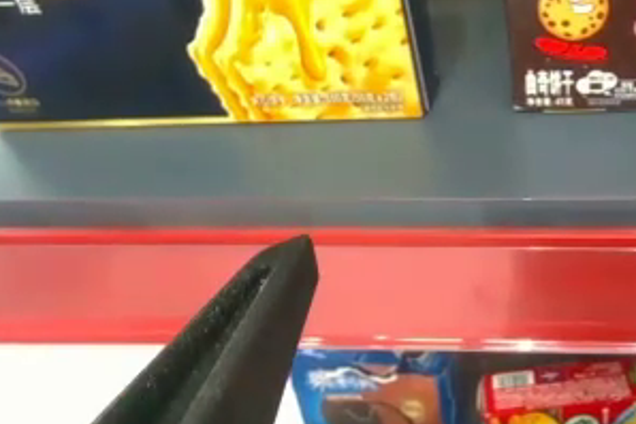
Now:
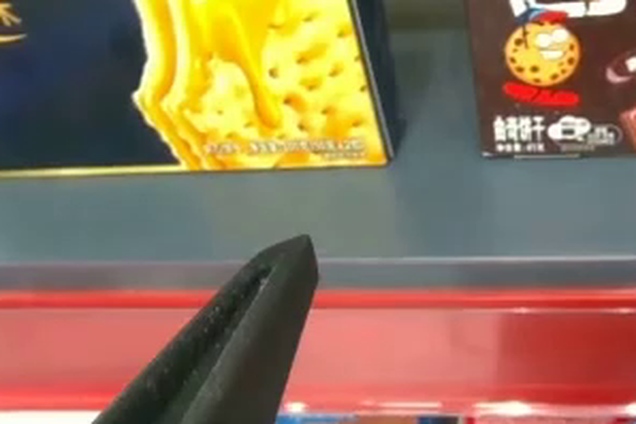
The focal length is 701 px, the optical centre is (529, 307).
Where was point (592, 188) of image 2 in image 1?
[617, 139]
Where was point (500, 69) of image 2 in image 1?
[533, 23]
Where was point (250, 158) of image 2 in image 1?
[294, 110]
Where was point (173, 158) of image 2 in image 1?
[223, 110]
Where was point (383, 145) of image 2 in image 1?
[419, 98]
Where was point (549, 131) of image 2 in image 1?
[578, 85]
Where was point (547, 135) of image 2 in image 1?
[575, 89]
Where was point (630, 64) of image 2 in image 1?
out of view
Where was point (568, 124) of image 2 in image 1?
[596, 78]
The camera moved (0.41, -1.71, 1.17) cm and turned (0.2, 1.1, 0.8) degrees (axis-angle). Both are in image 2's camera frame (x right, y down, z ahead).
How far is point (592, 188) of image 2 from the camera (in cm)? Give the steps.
Same point in image 1: (617, 139)
Lens distortion: small
With the camera's turn undone = (617, 139) rotated by (-0.2, -1.1, -0.8) degrees = (601, 141)
Parallax in y = 141 - 188 = -47 px
Pixels from centre = 141 - 307 = -166 px
Depth = (focal length * move down - pixels from centre * move ahead) / parallax = (701 * (-1.71) - (-166) * 1.17) / (-47) = (-1198.71 - (-194.22)) / (-47) = -1004.49 / (-47) = 21.4 cm
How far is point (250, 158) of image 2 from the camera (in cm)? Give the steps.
Same point in image 1: (294, 110)
Lens distortion: small
With the camera's turn undone = (294, 110) rotated by (-0.2, -1.1, -0.8) degrees = (276, 115)
Parallax in y = 115 - 158 = -43 px
Pixels from centre = 115 - 307 = -192 px
Depth = (focal length * move down - pixels from centre * move ahead) / parallax = (701 * (-1.71) - (-192) * 1.17) / (-43) = (-1198.71 - (-224.64)) / (-43) = -974.07 / (-43) = 22.7 cm
